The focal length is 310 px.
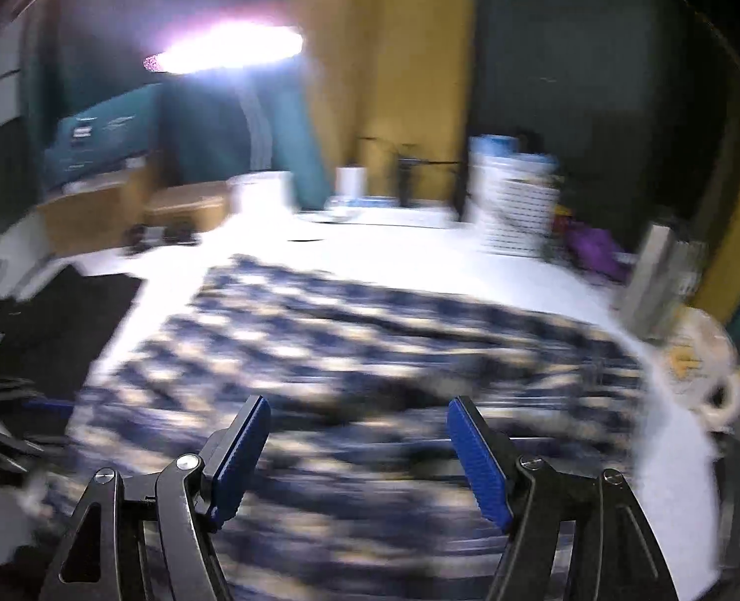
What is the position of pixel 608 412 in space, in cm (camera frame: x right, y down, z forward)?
(19.3, 8.6, 17.7)

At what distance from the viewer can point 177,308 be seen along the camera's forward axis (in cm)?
29.6

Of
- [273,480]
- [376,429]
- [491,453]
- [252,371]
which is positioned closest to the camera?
[491,453]

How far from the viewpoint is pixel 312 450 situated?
0.605 ft

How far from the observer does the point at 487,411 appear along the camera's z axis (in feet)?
0.611

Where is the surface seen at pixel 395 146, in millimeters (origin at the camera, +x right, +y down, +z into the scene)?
(40, -242, 435)

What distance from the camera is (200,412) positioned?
0.200 m

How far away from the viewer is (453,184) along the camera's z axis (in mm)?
462

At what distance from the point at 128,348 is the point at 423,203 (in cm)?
46.8

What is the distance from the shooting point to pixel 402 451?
173mm

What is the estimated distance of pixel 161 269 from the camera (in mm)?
354

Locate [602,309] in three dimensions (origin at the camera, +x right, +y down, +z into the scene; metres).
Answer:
(0.318, 0.006, 0.328)

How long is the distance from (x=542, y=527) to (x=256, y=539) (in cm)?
15.1

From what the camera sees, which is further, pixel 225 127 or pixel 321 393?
pixel 225 127

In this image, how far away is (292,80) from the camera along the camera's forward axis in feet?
1.033

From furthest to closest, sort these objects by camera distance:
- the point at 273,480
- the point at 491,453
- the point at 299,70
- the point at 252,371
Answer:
the point at 299,70, the point at 252,371, the point at 273,480, the point at 491,453

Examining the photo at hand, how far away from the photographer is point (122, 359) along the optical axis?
23.4 centimetres

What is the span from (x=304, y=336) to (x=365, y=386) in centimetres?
8.0

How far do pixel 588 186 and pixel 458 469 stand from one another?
20.43 inches

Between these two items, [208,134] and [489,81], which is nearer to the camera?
[489,81]

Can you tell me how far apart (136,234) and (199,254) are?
14.1 cm

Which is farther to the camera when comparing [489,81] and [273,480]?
[489,81]

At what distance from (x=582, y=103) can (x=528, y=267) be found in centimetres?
32.4
